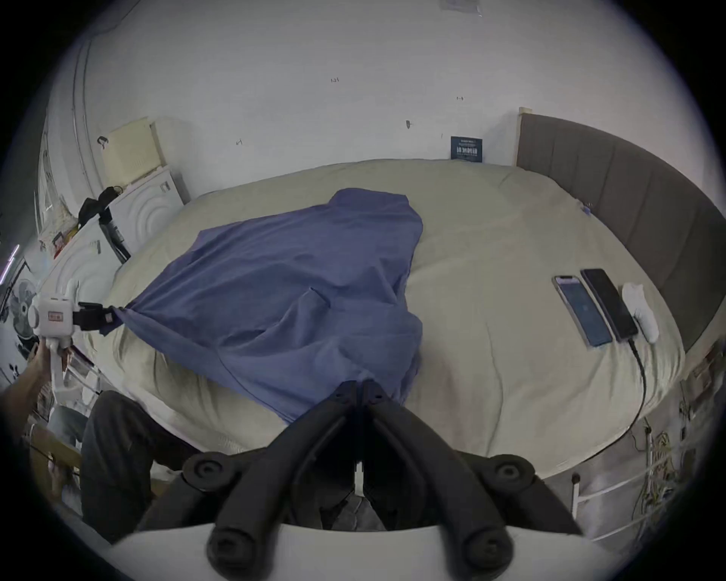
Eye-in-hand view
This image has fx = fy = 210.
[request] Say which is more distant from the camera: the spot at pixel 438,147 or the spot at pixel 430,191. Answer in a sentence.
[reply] That would be the spot at pixel 438,147.
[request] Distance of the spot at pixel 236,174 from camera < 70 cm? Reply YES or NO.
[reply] NO
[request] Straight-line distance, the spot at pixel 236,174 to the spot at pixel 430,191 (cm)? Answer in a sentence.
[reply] They're about 125.0 cm apart.
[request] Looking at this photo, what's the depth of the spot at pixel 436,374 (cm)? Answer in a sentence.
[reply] I'd estimate 21.7 cm.
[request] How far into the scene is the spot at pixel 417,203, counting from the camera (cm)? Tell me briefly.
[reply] Maybe 48.9 cm.
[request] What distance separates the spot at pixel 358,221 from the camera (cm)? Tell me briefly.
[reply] 41.3 cm or so.
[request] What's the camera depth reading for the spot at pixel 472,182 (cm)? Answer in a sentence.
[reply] That's 58.4 cm.
